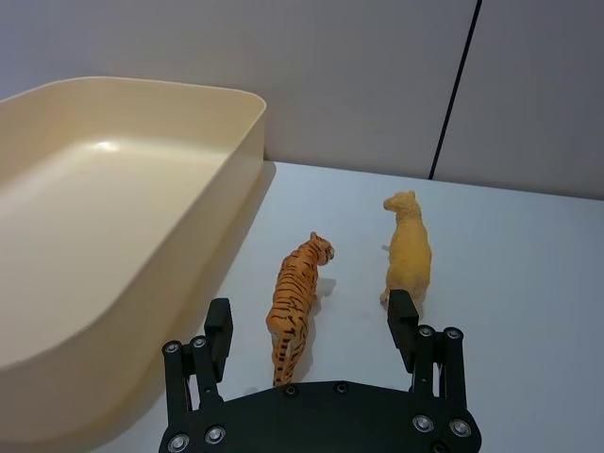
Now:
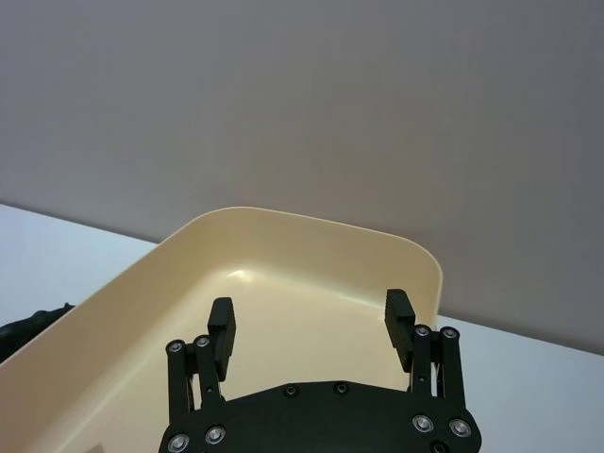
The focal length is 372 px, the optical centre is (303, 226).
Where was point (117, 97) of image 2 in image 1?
out of view
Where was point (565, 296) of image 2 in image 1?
[358, 128]
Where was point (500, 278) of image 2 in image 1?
[314, 120]
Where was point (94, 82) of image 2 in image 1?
out of view
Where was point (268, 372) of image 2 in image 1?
[129, 203]
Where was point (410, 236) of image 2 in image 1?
[242, 91]
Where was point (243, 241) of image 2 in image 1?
[102, 112]
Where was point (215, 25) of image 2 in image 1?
out of view
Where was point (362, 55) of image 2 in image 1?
out of view
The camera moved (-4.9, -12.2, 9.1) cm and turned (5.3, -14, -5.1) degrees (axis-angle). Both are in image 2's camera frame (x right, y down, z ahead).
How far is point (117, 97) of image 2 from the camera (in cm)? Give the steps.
Same point in image 1: out of view, so can't triangulate
Estimated depth ≈ 36.8 cm
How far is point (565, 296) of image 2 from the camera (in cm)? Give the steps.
Same point in image 1: (358, 128)
Lens distortion: small
Without the rotation = (358, 128) rotated by (-5.3, 14, 5.1) degrees = (462, 168)
Disparity in y = 168 - 296 = -128 px
Pixels from centre = 168 - 226 = -58 px
Depth = (focal length × move down - pixels from centre × move ahead) / disparity = (372 × (-12.2) - (-58) × 9.1) / (-128) = (-4538.4 - (-527.8)) / (-128) = -4010.6 / (-128) = 31.3 cm
